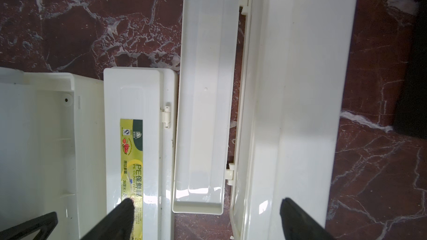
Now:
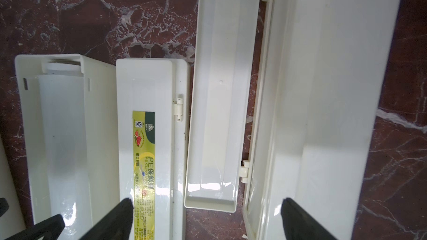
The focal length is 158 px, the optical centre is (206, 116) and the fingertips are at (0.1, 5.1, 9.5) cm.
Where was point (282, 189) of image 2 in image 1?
[261, 188]
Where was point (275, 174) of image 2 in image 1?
[254, 174]
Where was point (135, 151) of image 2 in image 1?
[123, 159]
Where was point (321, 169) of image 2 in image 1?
[295, 168]
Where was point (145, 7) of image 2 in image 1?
[131, 18]
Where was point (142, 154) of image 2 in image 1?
[130, 162]
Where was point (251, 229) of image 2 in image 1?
[237, 229]
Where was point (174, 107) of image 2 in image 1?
[162, 115]
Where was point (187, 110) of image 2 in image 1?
[174, 117]
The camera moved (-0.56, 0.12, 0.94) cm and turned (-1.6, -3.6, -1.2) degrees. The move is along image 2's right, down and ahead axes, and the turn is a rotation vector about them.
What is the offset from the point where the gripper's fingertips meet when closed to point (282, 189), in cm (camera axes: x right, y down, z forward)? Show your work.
Same point in image 1: (261, 188)
Lens distortion: small
Without the rotation = (261, 188) rotated by (1.6, 3.6, 1.2) degrees = (270, 186)
Parallax in x = 270 - 282 = -12 px
Pixels from centre = 270 - 206 = 64 px
Depth = (focal length * move right - pixels from centre * move ahead) / parallax = (158 * (-0.56) - 64 * 0.94) / (-12) = (-88.48 - 60.16) / (-12) = -148.64 / (-12) = 12.4 cm
Right of the camera ~ 6.0 cm
Down from the camera ~ 5.3 cm
From the fingertips = (right, down, depth) - fingertips = (6.0, 5.3, 12.4) - (0.1, 5.1, 9.5) = (5.9, 0.2, 2.9) cm
Between the fingers? no
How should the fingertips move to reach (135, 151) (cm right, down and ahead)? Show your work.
Same point in image 1: (123, 159)
Lens distortion: small
Without the rotation = (123, 159) rotated by (1.6, 3.6, 1.2) degrees = (135, 152)
Parallax in y = 152 - 151 = 1 px, too small to triangulate
Depth ~ 21.2 cm
Right of the camera ~ -9.4 cm
Down from the camera ~ 4.4 cm
From the fingertips = (right, down, depth) - fingertips = (-9.4, 4.4, 21.2) - (0.1, 5.1, 9.5) = (-9.5, -0.7, 11.7) cm
Between the fingers? no
